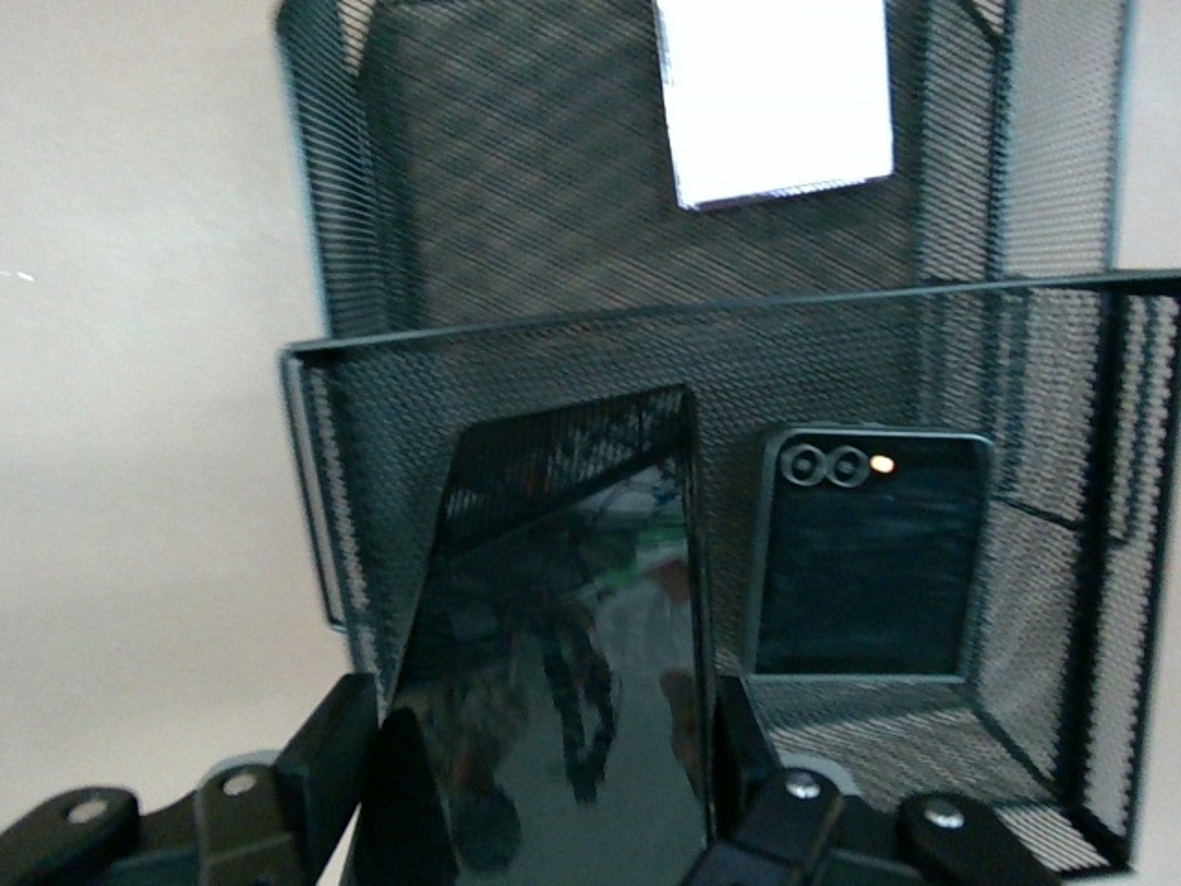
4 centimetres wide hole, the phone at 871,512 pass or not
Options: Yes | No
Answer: No
